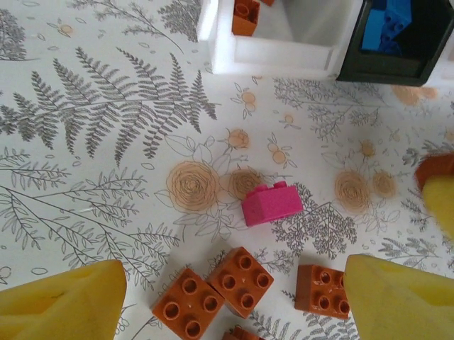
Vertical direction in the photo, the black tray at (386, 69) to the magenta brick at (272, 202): down.
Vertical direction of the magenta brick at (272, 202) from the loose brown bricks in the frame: up
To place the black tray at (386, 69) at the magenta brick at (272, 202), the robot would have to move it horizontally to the left in the image.
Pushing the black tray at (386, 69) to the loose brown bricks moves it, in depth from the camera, closer
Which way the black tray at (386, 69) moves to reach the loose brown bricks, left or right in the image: left.
